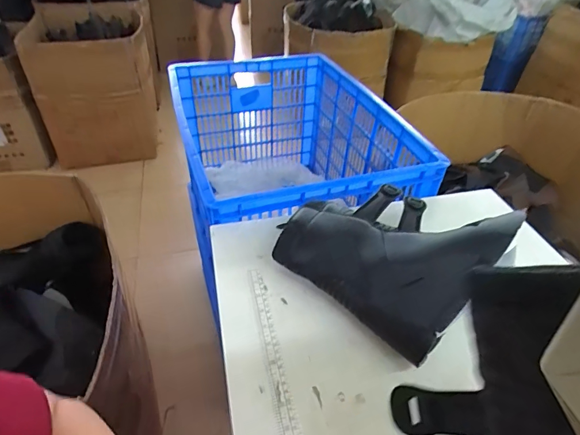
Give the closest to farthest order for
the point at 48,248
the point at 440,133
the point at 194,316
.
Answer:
the point at 48,248
the point at 440,133
the point at 194,316

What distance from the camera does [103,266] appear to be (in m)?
1.059

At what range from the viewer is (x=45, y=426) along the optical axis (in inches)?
12.03

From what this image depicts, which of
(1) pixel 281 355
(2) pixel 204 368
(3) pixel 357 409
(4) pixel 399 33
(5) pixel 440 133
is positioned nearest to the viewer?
(3) pixel 357 409

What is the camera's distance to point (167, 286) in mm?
1799

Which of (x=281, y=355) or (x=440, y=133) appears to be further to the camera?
(x=440, y=133)

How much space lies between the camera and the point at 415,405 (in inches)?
11.52

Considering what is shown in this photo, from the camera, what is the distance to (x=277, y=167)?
146.3 cm

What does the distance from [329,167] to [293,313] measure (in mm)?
901

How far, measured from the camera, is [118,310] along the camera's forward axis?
0.704m

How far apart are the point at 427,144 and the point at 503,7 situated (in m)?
1.882

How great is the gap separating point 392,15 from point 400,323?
2.561m

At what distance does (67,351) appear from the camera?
883 millimetres

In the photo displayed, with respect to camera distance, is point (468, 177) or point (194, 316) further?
point (194, 316)

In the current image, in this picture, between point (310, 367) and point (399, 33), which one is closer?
point (310, 367)

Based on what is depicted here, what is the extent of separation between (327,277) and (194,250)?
4.618 ft

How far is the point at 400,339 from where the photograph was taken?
0.468 meters

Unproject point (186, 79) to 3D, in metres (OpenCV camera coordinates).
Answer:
(-0.315, -0.420, 1.169)

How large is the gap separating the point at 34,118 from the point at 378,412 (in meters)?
2.157

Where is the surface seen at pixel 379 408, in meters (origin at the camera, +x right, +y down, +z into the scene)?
(0.100, 0.213, 0.429)

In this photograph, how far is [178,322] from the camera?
5.851 feet

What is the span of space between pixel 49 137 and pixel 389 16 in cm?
218.9

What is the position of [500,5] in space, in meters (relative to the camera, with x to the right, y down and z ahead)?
(1.150, -1.159, 2.105)
